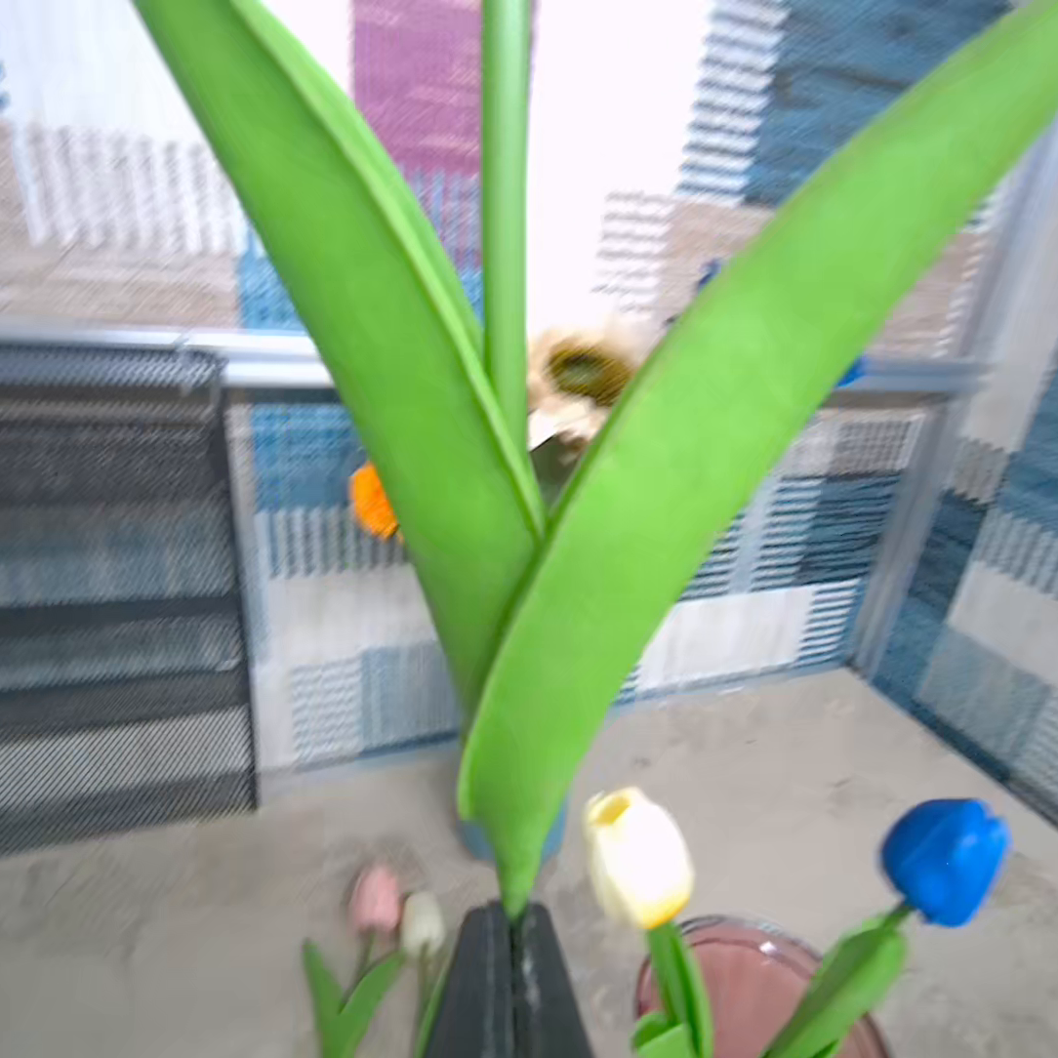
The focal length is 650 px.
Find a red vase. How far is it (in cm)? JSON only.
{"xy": [759, 965], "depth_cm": 29.3}
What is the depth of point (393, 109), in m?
0.460
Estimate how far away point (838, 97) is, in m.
0.576
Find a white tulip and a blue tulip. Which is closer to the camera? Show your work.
White tulip: pixel (421, 924), depth ≈ 49.3 cm
Blue tulip: pixel (948, 843), depth ≈ 22.7 cm
Comparison: 22.7 < 49.3
Closer to the camera: blue tulip
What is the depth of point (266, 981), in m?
0.475
